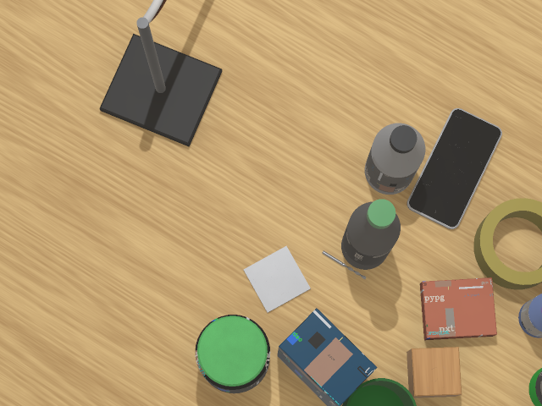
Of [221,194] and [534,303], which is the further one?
[221,194]

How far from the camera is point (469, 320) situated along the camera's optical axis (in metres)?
1.585

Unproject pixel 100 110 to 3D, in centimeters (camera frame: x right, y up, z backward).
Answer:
(-21.7, 11.8, -165.4)

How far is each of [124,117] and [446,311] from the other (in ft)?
1.538

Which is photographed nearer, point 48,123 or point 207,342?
point 207,342

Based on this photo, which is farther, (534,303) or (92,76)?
(92,76)

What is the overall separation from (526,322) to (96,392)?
0.530m

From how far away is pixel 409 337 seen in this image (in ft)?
5.276

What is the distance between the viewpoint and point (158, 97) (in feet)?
5.406

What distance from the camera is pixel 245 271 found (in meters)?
1.618

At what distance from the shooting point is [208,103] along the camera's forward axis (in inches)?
65.45

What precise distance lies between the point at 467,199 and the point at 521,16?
0.255 m

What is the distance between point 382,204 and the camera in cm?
140.4

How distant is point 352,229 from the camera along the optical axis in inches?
58.35

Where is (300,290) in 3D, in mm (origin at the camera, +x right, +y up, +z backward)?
(36, -109, -1614)

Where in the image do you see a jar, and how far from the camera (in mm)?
(233, 353), 1483 mm

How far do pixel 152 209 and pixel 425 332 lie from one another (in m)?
0.373

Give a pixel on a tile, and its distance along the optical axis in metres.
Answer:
(277, 279), 1.616 metres

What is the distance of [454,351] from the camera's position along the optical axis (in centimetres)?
154.9
